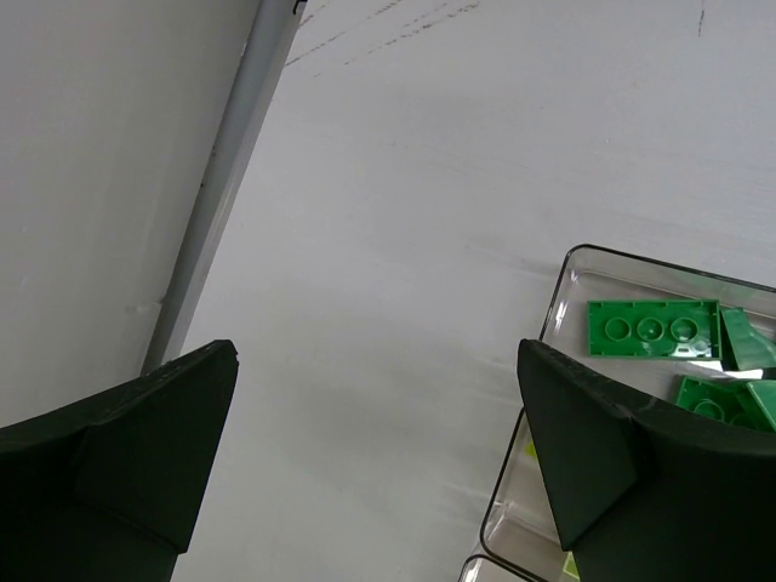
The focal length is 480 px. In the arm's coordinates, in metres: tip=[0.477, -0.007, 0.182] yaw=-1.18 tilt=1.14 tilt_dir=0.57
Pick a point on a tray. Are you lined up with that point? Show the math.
Tray: pixel (518, 536)
Going straight down, the gripper lands at: (476, 373)
Offset right in the picture: about 0.019 m
Offset up in the picture: about -0.093 m
Picture right, in the arm's axes = (cos(yaw), sin(yaw)) = (cos(-1.18), sin(-1.18)) = (0.381, -0.925)
Picture up, in the arm's axes = (-sin(yaw), cos(yaw)) = (0.925, 0.381)
Move = offset right * picture right + offset up * picture up = 0.019 * (0.381, -0.925) + (-0.093) * (0.925, 0.381) = (-0.079, -0.053) m
Target = tip + move = (0.477, -0.007) + (-0.079, -0.053) = (0.398, -0.060) m
Distance to move = sqrt((-0.079)^2 + (-0.053)^2) = 0.095 m
Lined up (within 0.02 m)? 0.095 >= 0.02, so no
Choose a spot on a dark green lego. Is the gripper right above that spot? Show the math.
Dark green lego: pixel (677, 330)
Going straight down, the gripper lands at: (476, 373)
Offset right in the picture: about 0.110 m
Offset up in the picture: about 0.018 m
Picture right, in the arm's axes = (cos(yaw), sin(yaw)) = (cos(-1.18), sin(-1.18)) = (0.381, -0.925)
Picture up, in the arm's axes = (-sin(yaw), cos(yaw)) = (0.925, 0.381)
Move = offset right * picture right + offset up * picture up = 0.110 * (0.381, -0.925) + 0.018 * (0.925, 0.381) = (0.059, -0.095) m
Target = tip + move = (0.477, -0.007) + (0.059, -0.095) = (0.536, -0.102) m
Distance to move = sqrt(0.059^2 + (-0.095)^2) = 0.112 m
Lined up (within 0.02 m)? 0.112 >= 0.02, so no
